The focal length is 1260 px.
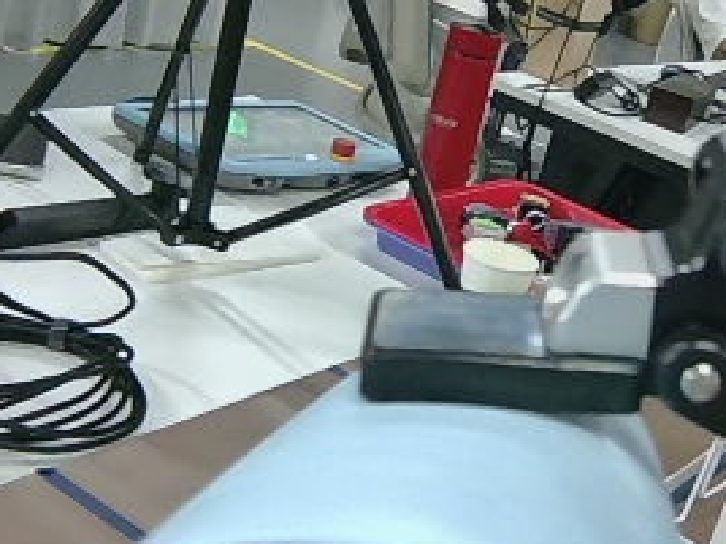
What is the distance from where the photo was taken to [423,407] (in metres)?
0.170

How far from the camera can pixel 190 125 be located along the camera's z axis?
1.342m

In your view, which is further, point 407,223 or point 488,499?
point 407,223

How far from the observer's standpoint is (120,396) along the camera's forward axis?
930mm

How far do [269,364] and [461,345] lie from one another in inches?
34.64

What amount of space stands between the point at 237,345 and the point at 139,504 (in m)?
0.375

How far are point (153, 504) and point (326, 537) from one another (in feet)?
1.902

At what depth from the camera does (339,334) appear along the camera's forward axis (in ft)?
3.691

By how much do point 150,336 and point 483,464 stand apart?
0.911 m

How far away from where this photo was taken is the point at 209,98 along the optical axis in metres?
1.106

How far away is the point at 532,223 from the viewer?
1.434 m

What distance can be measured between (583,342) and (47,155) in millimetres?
1234

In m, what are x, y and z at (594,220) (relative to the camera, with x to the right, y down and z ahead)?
(0.274, -0.061, 1.472)

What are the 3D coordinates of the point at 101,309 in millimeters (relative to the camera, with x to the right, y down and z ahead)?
(-212, 30, 1066)

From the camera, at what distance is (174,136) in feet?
4.516

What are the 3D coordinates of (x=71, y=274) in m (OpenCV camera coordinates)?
(-0.247, 0.001, 1.118)

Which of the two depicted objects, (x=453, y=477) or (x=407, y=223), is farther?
(x=407, y=223)

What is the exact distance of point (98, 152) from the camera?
1.407 m

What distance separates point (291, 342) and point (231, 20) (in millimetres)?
279

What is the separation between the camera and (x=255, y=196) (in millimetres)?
1392
